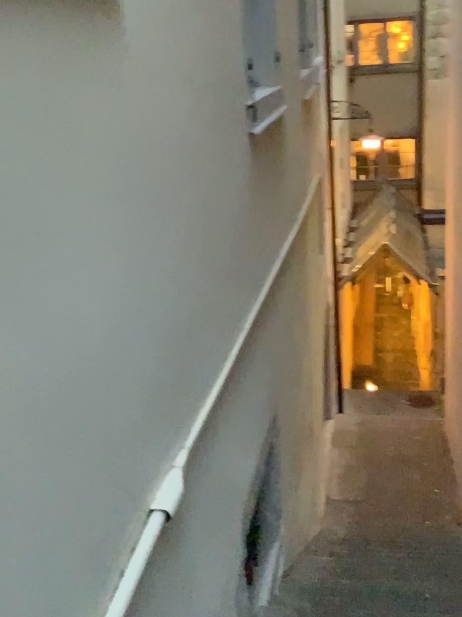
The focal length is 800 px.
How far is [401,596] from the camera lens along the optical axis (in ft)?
14.3

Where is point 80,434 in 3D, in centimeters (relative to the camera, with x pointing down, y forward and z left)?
(30, 196, 36)

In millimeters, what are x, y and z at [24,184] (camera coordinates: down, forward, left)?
(-248, 1609, 414)

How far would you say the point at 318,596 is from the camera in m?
4.41

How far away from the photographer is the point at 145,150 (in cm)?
241

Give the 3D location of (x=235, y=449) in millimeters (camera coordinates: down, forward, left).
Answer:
(657, 3821, -23)

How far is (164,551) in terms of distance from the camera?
2.74m

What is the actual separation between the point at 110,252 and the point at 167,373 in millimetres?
711

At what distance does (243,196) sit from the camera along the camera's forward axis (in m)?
4.16

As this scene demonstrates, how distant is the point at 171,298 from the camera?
9.04 ft

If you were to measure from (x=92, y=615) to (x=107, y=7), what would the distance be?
155cm

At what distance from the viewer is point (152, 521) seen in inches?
99.9

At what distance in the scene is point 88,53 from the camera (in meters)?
1.96

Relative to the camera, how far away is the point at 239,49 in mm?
4120
